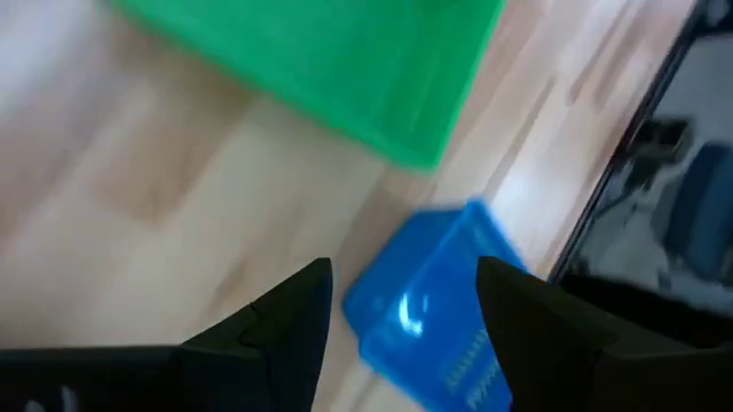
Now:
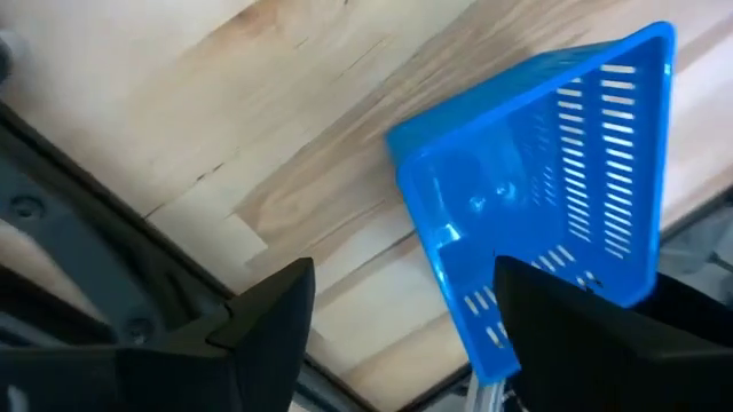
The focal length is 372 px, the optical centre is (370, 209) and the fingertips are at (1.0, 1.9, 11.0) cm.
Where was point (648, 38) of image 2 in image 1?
[472, 206]
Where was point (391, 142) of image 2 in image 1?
[347, 311]
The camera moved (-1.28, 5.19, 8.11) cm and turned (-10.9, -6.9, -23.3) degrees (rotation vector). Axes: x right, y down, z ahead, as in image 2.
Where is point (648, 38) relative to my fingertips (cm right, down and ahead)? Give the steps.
Same point in image 1: (472, 206)
Lens distortion: small
Corrected for the turn = (472, 206) rotated by (10.9, 6.9, 23.3) degrees = (529, 187)
Disparity in y = 187 - 38 = 149 px
Pixels from centre = 187 - 209 = -22 px
Depth = (focal length * move down - pixels from centre * move ahead) / disparity = (372 * 5.19 - (-22) * 8.11) / 149 = (1930.68 - (-178.42)) / 149 = 2109.1 / 149 = 14.2 cm
Right of the camera ~ 10.8 cm
Down from the camera ~ -6.6 cm
From the fingertips = (right, down, depth) - fingertips = (10.8, -6.6, 14.2) - (1.0, 1.9, 11.0) = (9.8, -8.5, 3.2) cm
If I closed now, would that point be between the fingertips? no
